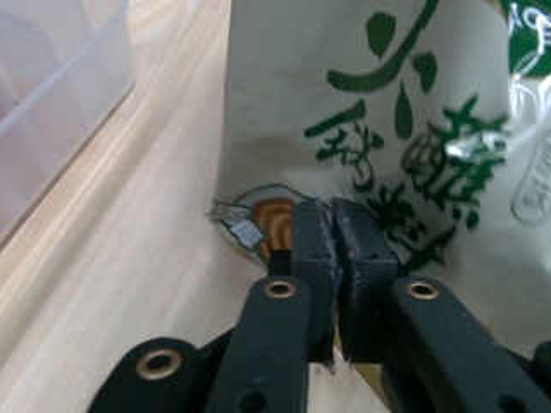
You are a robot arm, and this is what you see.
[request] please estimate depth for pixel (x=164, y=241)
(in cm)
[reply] 18 cm
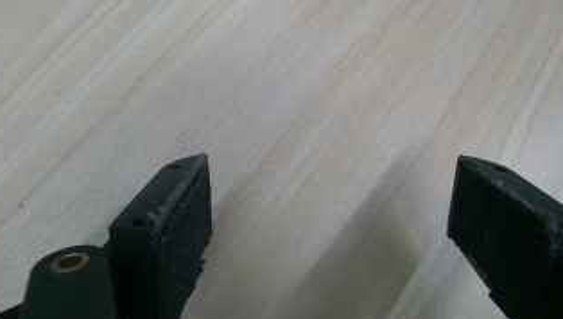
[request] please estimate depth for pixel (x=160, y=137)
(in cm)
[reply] 12 cm
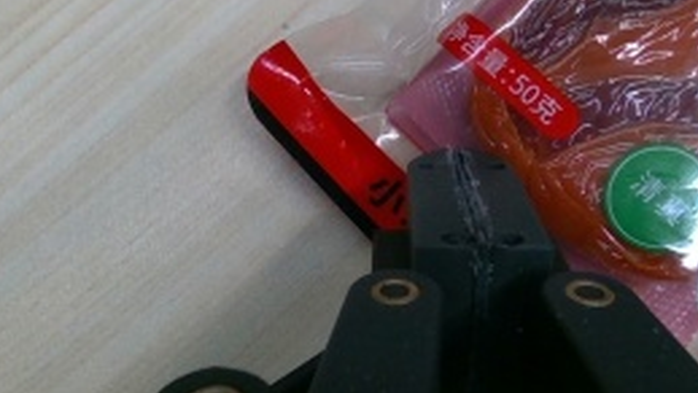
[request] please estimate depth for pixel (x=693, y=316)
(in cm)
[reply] 9 cm
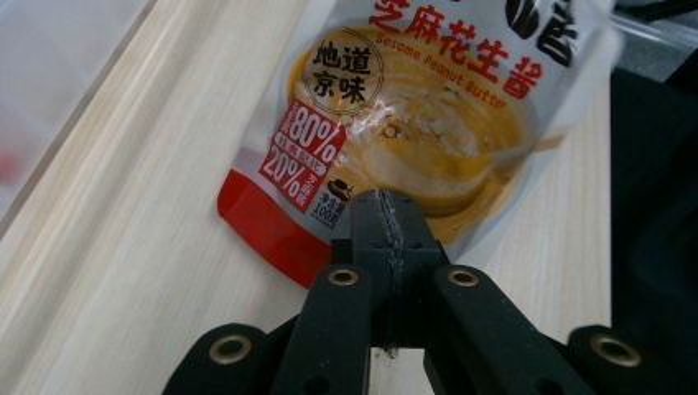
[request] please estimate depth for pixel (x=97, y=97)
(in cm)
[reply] 15 cm
